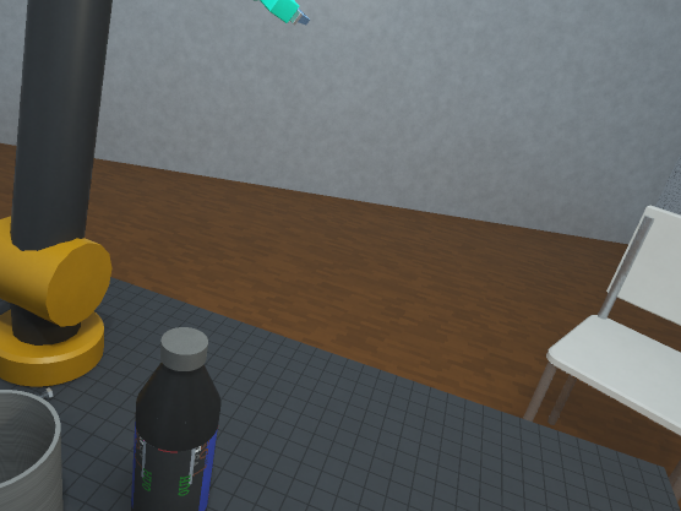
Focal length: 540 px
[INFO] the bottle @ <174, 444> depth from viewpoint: 13.6 inches
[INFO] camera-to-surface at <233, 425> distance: 20.3 inches
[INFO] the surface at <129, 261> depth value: 97.3 inches
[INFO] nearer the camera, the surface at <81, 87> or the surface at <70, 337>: The surface at <81, 87>
